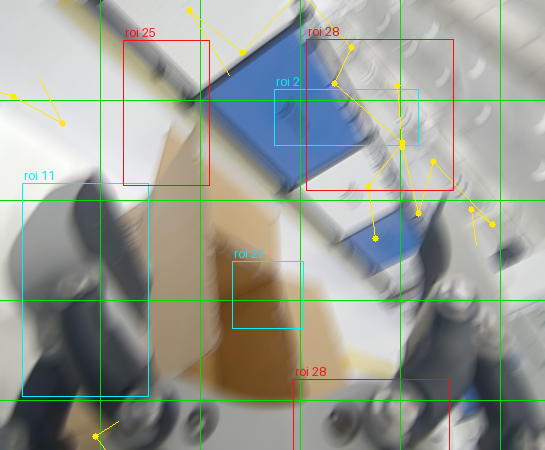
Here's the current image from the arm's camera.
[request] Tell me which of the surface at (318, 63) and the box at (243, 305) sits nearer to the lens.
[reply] the box at (243, 305)
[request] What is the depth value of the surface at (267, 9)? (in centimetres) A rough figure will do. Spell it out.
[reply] two hundred twenty-nine centimetres
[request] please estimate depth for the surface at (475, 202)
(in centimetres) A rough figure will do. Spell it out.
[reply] six hundred fifty-one centimetres
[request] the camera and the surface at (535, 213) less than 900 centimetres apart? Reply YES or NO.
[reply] YES
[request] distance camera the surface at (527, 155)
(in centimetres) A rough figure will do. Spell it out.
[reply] six hundred eighteen centimetres
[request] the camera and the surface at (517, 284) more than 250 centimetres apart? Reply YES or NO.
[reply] YES
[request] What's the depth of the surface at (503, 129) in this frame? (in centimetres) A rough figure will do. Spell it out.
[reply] six hundred thirty-two centimetres
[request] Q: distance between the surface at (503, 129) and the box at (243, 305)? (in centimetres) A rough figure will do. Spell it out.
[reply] seven hundred fifty-three centimetres
